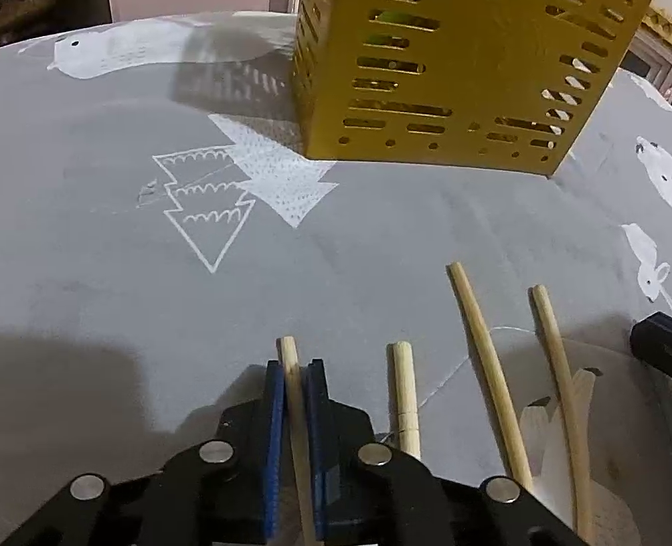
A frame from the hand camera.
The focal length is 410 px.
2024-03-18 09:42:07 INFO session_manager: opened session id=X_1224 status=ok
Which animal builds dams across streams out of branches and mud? Beavers build dams across streams using branches and mud.
If I'm looking through this camera, how far away is point (x=78, y=239)? Use millimetres. Roughly is fine. Format: JSON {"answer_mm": 135}
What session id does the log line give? X_1224
What is the distance between point (x=464, y=76) and point (x=11, y=408), measured point to point? Use millimetres. Roughly is fine. Format: JSON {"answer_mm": 211}
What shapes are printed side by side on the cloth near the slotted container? Two white tree shapes are printed there, one filled in and one drawn in outline.
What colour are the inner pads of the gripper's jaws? The inner pads of the gripper's jaws are blue.
Please report the distance between the lens and point (x=409, y=65). Use millimetres. Roughly is fine. Format: JSON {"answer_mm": 149}
Estimate depth: the yellow slotted utensil holder seen at (x=454, y=60). Use millimetres. Roughly is fine. Format: JSON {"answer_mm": 148}
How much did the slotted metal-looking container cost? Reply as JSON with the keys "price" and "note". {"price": null, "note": "The photo can't show what the container cost."}
